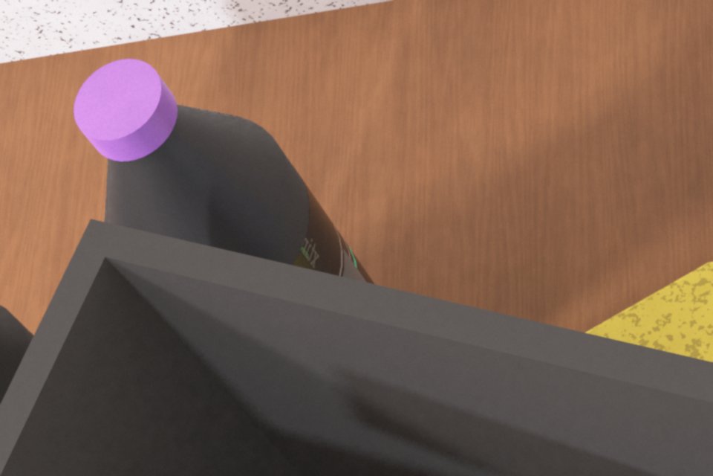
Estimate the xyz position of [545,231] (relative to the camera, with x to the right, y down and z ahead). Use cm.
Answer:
(7.5, -0.2, 85.2)

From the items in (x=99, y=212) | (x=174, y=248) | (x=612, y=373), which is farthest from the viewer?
(x=99, y=212)

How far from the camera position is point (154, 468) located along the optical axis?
2.239 feet

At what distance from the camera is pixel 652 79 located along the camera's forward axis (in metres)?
0.87

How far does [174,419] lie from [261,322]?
2.77 inches

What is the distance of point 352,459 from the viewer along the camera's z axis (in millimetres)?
726

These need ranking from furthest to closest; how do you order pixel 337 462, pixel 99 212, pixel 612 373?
pixel 99 212, pixel 337 462, pixel 612 373

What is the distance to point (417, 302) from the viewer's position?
59.2 cm

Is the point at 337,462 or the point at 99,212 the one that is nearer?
the point at 337,462

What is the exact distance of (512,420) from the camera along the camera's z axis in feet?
2.04

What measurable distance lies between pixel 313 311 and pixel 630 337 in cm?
21.6

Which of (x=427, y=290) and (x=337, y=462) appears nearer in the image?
(x=337, y=462)

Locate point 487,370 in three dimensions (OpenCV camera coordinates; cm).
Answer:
(3.6, 3.7, 59.3)

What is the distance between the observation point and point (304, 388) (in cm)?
67.5

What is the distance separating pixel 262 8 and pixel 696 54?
0.640 feet

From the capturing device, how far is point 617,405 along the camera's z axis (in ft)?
1.90

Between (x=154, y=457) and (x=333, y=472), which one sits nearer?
(x=154, y=457)

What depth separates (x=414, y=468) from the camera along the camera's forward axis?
2.318 ft

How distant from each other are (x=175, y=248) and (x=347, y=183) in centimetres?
27.3

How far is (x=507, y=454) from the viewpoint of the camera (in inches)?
25.74

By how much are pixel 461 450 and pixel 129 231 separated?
125 millimetres

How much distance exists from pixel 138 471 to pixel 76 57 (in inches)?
13.62

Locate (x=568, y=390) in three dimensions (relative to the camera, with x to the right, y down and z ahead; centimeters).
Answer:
(5.7, 4.1, 58.2)
